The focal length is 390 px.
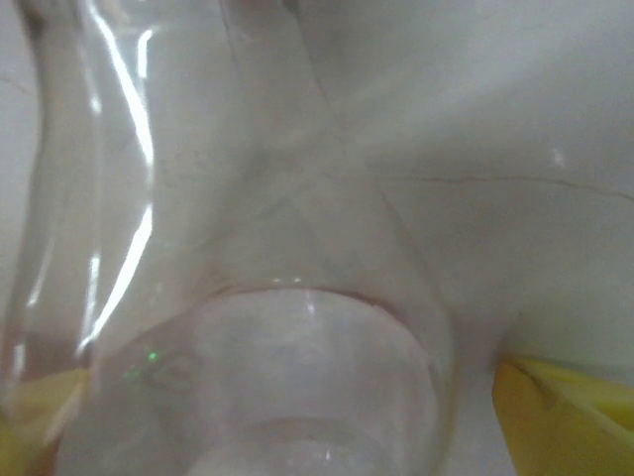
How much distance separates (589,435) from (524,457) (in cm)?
2.4

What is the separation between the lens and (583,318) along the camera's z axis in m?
0.09

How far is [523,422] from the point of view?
0.08 meters

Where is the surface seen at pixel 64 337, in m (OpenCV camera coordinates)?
(-0.067, 0.027, 0.103)

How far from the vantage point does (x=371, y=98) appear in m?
0.07

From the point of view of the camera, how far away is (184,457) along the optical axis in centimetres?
9.9

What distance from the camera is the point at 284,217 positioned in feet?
0.28

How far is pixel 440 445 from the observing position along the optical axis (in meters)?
0.11

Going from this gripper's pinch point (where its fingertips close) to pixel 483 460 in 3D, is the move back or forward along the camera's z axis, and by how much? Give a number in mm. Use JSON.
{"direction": "forward", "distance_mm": 22}

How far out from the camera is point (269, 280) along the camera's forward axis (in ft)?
0.30

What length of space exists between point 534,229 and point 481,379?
43 mm

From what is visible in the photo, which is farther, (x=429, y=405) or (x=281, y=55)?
(x=429, y=405)

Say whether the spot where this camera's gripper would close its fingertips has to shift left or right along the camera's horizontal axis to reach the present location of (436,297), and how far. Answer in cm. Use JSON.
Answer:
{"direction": "right", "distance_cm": 2.7}

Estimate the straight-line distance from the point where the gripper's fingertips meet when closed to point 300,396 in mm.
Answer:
8

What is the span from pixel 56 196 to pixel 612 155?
4.71 inches

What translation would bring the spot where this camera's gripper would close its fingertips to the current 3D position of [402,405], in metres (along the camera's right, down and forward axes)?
(0.021, 0.009, 0.004)

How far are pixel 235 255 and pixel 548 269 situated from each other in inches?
2.72

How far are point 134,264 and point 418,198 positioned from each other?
0.228ft

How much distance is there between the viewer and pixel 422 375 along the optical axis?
0.320 feet

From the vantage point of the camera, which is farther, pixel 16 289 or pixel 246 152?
pixel 16 289

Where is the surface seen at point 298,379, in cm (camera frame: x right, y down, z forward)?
(-0.4, 3.5, 9.5)

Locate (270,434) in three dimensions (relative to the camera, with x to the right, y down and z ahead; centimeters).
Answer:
(-1.1, 4.9, 9.7)

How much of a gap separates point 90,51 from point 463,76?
7.2 centimetres

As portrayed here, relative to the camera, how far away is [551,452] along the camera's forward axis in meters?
0.07

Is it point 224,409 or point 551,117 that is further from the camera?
point 224,409
